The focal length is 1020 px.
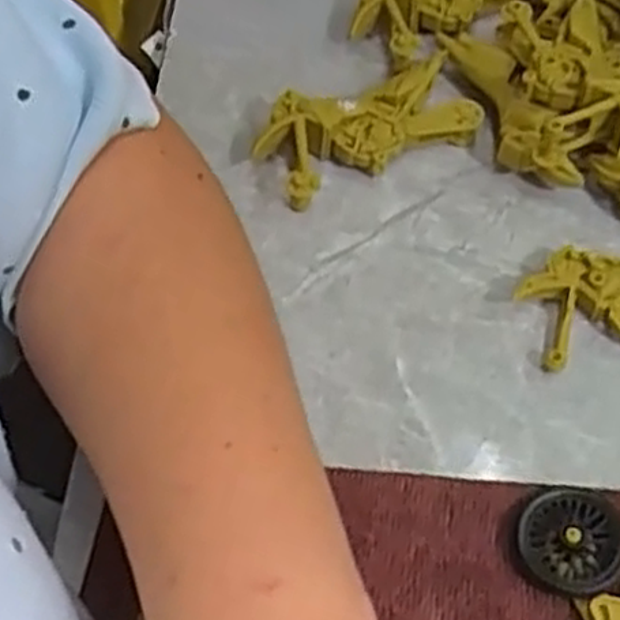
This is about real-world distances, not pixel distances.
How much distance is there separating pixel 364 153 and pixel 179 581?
24.5cm

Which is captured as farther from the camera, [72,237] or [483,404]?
[483,404]

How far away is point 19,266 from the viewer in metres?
0.330

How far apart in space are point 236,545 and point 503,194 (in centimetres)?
24.9

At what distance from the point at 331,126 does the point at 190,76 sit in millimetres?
110

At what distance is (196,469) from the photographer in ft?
0.894

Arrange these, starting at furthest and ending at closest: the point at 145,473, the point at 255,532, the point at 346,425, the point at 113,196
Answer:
the point at 346,425 > the point at 113,196 > the point at 145,473 > the point at 255,532

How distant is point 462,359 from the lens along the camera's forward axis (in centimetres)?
40.4

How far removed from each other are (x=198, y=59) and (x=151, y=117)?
0.212 meters

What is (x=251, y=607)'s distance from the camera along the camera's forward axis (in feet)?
0.809

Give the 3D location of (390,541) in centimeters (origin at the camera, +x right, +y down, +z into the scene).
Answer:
(2.8, 7.9, 35.3)

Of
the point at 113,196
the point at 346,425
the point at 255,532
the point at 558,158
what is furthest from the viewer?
the point at 558,158

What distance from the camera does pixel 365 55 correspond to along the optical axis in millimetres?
515

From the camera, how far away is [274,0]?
561 mm

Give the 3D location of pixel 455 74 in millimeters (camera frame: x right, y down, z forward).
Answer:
(72, -116, 495)

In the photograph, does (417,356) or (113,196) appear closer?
(113,196)

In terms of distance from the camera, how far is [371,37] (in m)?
0.521

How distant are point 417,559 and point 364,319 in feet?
0.350

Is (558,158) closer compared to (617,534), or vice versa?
(617,534)

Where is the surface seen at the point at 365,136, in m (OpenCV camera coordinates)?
(0.025, -0.078, 0.455)

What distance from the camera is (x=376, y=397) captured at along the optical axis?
395 millimetres

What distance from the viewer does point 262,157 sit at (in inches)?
18.55

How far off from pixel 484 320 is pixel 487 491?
0.080m
